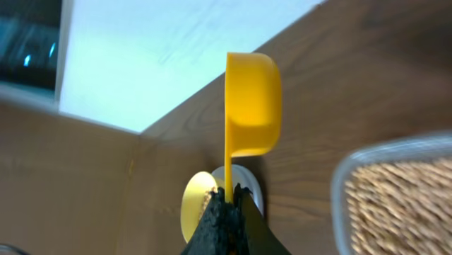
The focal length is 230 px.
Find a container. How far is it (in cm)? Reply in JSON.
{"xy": [422, 148], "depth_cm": 17.6}
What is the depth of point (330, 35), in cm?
35.9
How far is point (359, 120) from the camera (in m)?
0.286
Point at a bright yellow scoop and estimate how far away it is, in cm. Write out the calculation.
Position in the image: (253, 80)
Edge pixels: (225, 127), (280, 127)
Apparent span = 280 - 225 = 55 px
True span ≈ 2.6 cm
Distance from the camera = focal length × true span / apparent span = 230 × 2.6 / 55 = 10.9 cm
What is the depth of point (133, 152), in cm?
109.7
